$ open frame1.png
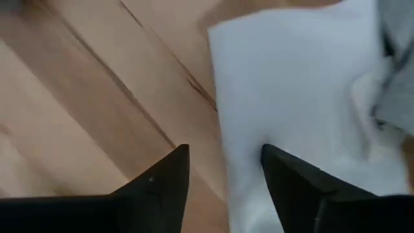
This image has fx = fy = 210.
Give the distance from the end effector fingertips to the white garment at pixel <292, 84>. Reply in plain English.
The gap between the jaw tips and the white garment at pixel <292, 84> is about 1.9 inches.
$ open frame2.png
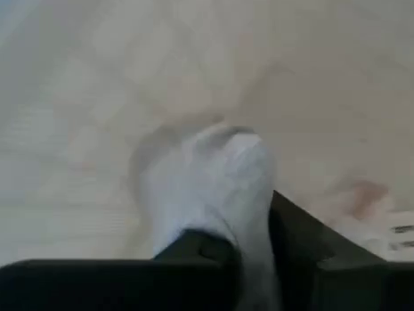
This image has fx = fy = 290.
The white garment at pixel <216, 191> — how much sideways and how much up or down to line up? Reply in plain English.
Aiming the tool tip at the white garment at pixel <216, 191> without moving forward requires 0.5 inches left and 0.5 inches up.
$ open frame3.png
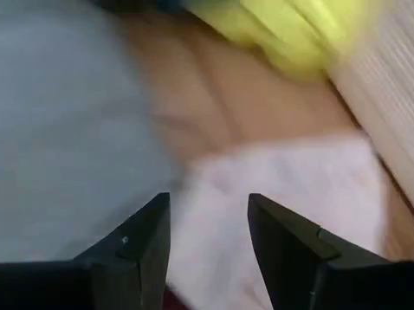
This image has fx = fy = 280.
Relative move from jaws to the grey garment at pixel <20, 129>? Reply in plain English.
In gripper coordinates, the offset from the fingertips to the grey garment at pixel <20, 129> is 3.7 inches left, 0.8 inches up and 1.5 inches forward.
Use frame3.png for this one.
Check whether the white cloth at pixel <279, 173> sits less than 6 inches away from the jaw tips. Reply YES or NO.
YES
